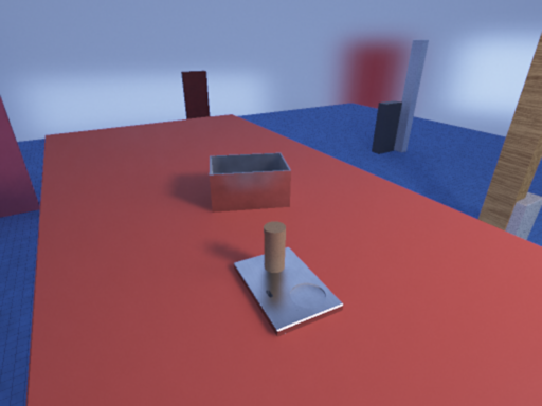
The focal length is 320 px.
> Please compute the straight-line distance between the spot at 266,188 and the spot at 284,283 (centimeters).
22 cm
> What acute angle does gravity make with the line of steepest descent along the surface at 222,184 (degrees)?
0 deg
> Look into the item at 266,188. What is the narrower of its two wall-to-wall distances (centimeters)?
9 cm
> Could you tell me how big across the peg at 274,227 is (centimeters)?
3 cm
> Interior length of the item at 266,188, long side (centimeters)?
13 cm
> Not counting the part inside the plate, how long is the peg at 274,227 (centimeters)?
6 cm
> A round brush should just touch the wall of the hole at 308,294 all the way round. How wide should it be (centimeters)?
4 cm
